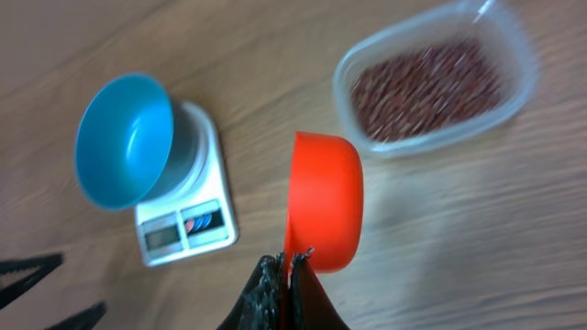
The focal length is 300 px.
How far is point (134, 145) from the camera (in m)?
0.430
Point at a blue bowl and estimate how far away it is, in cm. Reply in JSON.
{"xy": [125, 131], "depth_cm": 42.3}
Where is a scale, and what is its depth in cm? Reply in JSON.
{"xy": [186, 225], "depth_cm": 40.2}
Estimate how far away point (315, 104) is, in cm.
38.0
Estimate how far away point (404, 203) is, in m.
0.323
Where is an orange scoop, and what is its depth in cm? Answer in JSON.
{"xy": [325, 203], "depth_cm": 10.5}
